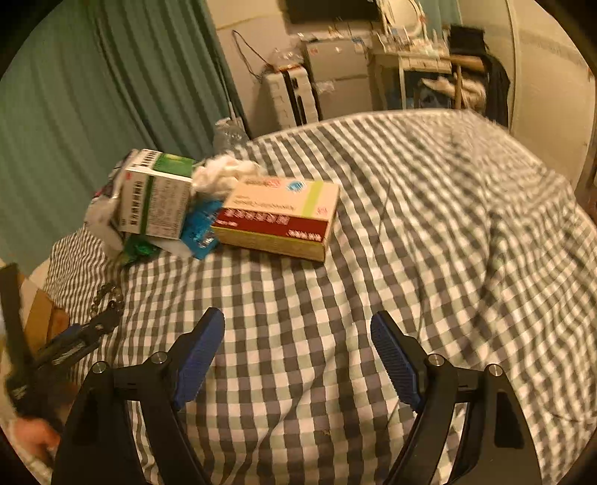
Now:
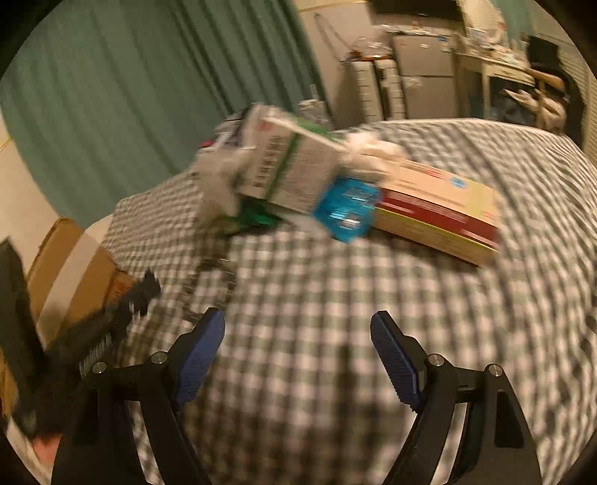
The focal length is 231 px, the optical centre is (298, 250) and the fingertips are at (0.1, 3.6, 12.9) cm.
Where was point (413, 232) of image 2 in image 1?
[248, 241]
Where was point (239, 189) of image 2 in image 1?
[121, 229]
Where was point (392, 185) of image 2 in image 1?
[229, 203]
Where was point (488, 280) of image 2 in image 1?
[332, 273]
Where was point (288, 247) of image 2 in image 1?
[164, 270]
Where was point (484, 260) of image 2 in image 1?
[324, 255]
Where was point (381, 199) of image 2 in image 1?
[217, 218]
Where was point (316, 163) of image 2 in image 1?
[171, 197]
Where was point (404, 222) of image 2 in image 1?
[237, 234]
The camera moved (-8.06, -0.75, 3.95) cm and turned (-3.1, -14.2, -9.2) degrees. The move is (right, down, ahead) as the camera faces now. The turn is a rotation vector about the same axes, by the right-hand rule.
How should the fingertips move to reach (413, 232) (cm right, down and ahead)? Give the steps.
Same point in image 1: (248, 241)
Lens distortion: too large to triangulate
Depth by eye ≈ 16.4 cm
Right of the camera ≈ 9.0 cm
Down from the camera ≈ -1.4 cm
From the fingertips = (right, down, depth) - fingertips = (9.0, -1.4, 16.4) - (0.1, 3.6, 12.9) = (8.9, -5.0, 3.5) cm
Between the fingers? no
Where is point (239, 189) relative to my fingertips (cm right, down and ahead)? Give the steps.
Same point in image 1: (121, 229)
Lens distortion: too large to triangulate
Depth by eye ≈ 18.9 cm
Right of the camera ≈ -5.1 cm
Down from the camera ≈ -5.2 cm
From the fingertips = (right, down, depth) - fingertips = (-5.1, -5.2, 18.9) - (0.1, 3.6, 12.9) = (-5.2, -8.8, 6.0) cm
Between the fingers? no
